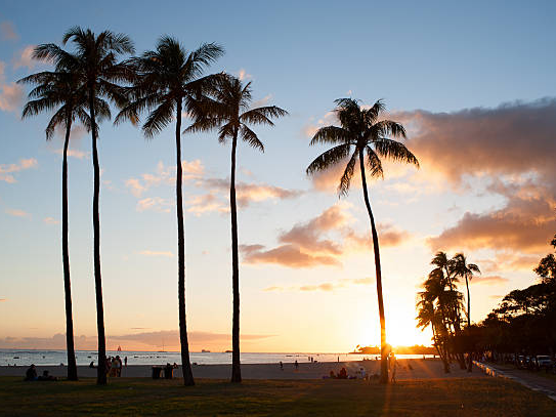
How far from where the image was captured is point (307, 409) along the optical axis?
16425mm

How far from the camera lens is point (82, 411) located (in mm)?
15289

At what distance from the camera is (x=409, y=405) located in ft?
59.1

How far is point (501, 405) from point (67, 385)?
63.5 feet

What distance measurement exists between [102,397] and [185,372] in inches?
272

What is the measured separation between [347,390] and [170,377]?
12.7 metres

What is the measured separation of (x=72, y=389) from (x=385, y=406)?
13746 millimetres

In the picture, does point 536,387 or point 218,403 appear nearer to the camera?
point 218,403

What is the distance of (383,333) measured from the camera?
3069 cm

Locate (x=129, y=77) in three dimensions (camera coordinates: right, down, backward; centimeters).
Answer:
(-866, -764, -3039)

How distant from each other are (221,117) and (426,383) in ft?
63.6

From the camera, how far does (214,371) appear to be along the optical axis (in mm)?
65627

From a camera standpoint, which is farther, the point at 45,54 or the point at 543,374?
the point at 543,374

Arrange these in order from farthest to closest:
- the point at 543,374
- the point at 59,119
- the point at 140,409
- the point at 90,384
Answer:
1. the point at 543,374
2. the point at 59,119
3. the point at 90,384
4. the point at 140,409

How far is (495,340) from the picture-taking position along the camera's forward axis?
223 ft

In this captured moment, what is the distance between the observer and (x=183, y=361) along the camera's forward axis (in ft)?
86.7

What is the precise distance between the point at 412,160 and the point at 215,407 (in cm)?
2146

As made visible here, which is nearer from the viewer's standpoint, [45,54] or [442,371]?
[45,54]

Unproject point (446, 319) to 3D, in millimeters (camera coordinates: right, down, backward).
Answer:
(24546, 16069, -76548)

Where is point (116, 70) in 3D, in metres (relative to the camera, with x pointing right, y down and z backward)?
(-9.32, -7.97, -30.02)

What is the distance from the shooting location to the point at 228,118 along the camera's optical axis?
31.5 metres

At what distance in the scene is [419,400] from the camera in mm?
19937

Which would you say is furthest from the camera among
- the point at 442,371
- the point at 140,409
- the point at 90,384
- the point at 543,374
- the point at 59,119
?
the point at 442,371
